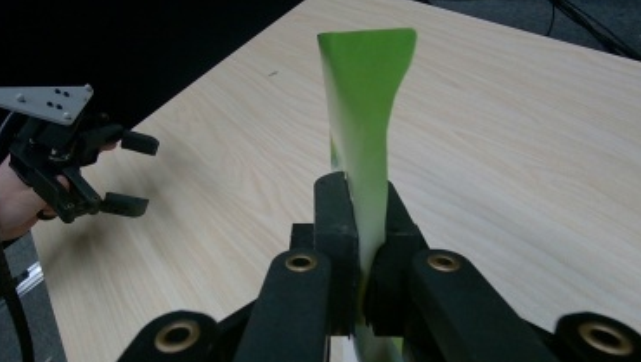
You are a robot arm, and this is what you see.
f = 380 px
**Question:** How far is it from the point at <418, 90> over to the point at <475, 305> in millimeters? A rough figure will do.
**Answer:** 405 millimetres.

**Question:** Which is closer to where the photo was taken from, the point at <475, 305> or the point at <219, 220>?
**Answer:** The point at <475, 305>.

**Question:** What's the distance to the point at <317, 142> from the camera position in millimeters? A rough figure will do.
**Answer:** 432 millimetres.

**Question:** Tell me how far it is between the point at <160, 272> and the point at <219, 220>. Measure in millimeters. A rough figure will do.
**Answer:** 80 millimetres.

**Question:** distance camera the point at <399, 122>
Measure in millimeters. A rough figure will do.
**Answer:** 416 millimetres.

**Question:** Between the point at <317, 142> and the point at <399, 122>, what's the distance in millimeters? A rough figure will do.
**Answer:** 94 millimetres.

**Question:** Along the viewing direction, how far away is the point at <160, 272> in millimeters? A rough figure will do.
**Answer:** 388 millimetres.

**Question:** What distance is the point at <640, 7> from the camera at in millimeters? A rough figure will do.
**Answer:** 1263 millimetres.

